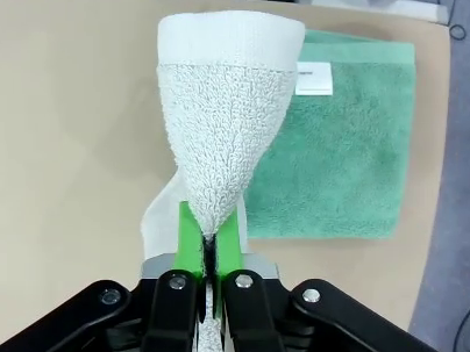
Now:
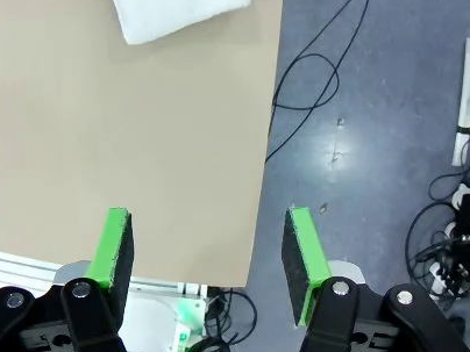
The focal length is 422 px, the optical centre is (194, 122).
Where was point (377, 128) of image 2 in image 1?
[433, 229]
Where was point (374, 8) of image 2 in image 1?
hidden
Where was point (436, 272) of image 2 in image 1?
out of view
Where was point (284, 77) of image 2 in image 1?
hidden
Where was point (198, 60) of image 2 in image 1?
[321, 269]
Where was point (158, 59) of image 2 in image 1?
hidden
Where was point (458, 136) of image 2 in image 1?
out of view
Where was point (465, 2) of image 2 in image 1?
out of view
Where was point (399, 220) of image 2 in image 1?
[450, 320]
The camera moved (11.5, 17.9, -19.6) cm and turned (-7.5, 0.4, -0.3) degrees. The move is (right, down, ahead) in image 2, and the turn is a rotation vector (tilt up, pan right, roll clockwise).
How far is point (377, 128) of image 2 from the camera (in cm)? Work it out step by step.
Match in image 1: (433, 229)
Lens distortion: too large to triangulate
Depth ≈ 147.3 cm
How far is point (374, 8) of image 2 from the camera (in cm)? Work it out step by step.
Match in image 1: hidden, so can't triangulate
Depth ≈ 139.9 cm
